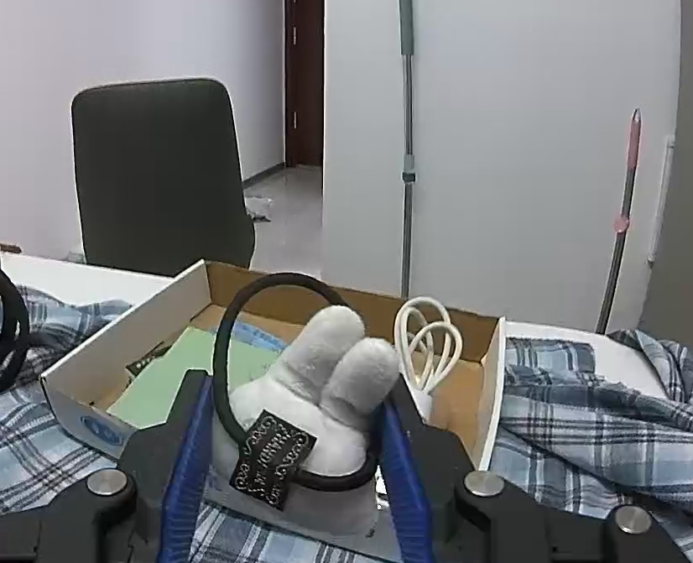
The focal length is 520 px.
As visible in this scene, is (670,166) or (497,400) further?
(670,166)

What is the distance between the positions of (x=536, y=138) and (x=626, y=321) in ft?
1.927

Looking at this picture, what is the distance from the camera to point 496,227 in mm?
1356

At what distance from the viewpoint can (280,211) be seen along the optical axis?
3264mm

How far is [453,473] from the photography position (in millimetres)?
88

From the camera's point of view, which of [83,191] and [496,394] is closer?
[496,394]

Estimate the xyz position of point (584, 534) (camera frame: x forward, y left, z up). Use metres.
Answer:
(0.072, -0.041, -0.042)

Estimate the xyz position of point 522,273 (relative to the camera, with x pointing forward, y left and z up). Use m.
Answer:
(1.379, -0.491, 0.017)

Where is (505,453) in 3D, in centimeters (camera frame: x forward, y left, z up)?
(29.0, -9.8, -10.4)

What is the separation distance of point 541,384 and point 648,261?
1156 mm

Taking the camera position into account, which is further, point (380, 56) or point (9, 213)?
point (9, 213)

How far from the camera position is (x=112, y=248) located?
111.8 cm

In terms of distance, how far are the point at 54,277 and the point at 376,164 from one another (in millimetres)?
1034

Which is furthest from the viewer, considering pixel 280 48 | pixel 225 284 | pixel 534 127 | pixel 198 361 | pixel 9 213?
pixel 280 48

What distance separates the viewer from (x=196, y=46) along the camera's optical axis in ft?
9.151

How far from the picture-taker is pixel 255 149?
3.810 meters

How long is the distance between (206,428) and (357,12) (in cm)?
135.1

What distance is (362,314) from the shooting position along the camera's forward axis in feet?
1.249

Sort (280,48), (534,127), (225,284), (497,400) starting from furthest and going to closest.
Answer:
(280,48) > (534,127) > (225,284) > (497,400)

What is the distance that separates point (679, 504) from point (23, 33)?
7.455 feet

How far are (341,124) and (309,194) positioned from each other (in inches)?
90.04

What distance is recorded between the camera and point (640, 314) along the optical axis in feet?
4.291

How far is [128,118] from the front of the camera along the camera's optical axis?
955 millimetres
